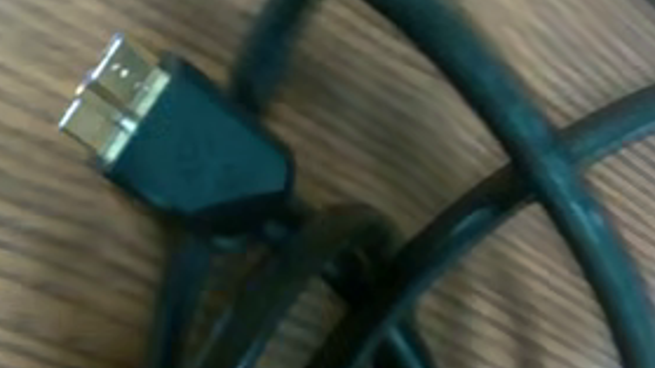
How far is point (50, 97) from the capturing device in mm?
90

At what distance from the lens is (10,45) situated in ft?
0.28

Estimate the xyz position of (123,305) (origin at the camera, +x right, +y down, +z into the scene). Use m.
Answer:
(-0.028, 0.017, 0.100)

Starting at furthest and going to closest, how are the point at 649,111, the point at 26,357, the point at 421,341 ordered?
the point at 649,111, the point at 421,341, the point at 26,357

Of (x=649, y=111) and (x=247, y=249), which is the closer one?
(x=247, y=249)

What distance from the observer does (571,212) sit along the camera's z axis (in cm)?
12.2

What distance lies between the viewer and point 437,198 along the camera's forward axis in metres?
0.12

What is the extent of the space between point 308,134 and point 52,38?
3.8 cm

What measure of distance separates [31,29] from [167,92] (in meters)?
0.02

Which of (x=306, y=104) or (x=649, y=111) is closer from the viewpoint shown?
(x=306, y=104)

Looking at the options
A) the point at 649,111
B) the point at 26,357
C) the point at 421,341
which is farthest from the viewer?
the point at 649,111

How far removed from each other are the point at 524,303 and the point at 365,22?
0.06m

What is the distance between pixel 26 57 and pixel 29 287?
2.9 cm

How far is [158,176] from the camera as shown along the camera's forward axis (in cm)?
8.4

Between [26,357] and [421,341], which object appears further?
[421,341]

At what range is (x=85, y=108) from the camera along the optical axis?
0.08 metres

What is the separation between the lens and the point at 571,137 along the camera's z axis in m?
0.13

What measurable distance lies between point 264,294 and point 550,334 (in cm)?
6.7

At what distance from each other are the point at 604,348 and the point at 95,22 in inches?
4.22

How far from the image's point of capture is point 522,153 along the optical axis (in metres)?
0.12

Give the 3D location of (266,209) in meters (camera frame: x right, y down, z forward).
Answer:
(-0.008, 0.003, 0.091)

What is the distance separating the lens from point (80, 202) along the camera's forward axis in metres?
0.09

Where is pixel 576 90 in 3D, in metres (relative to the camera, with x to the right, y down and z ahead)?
(0.038, -0.015, 0.131)
